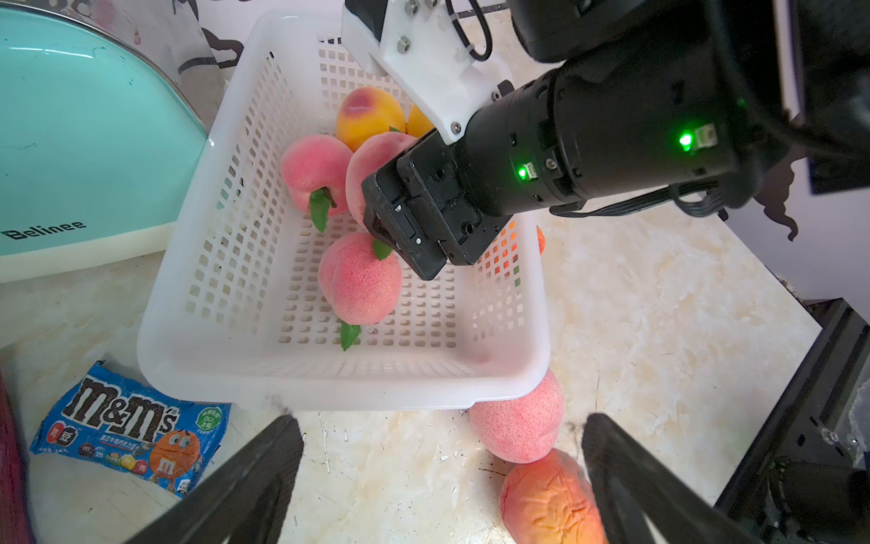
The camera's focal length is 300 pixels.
### If the robot's other arm moved the white slotted plastic basket seen at (x=240, y=322) into line with this gripper, toward which side of the image would it move it?
[A] left
[B] right
B

### Out of reach or not: with a 0.3 m straight-line reach from the fingertips, is the speckled pink peach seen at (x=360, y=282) out of reach?
[A] Yes
[B] No
B

